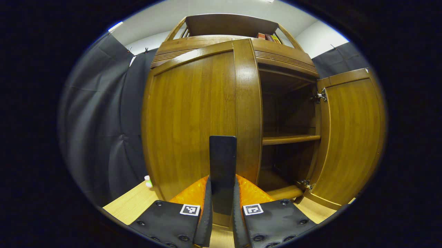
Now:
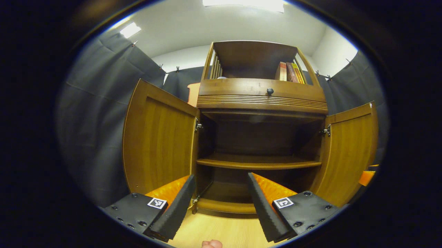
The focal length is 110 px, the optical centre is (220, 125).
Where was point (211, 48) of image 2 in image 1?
[181, 22]
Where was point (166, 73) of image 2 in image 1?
[134, 55]
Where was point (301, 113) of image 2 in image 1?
[288, 71]
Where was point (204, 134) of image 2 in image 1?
hidden
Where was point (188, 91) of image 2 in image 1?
hidden
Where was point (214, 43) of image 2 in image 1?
[187, 17]
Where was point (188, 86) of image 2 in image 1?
hidden
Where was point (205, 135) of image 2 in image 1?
hidden
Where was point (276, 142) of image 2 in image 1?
hidden
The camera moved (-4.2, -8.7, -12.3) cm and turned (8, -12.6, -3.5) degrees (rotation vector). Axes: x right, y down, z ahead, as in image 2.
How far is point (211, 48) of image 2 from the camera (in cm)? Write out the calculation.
Match in image 1: (181, 22)
Lens distortion: too large to triangulate
Depth by eye ≈ 56.3 cm
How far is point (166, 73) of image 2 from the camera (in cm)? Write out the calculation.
Match in image 1: (134, 55)
Lens distortion: too large to triangulate
Depth by eye ≈ 117.6 cm
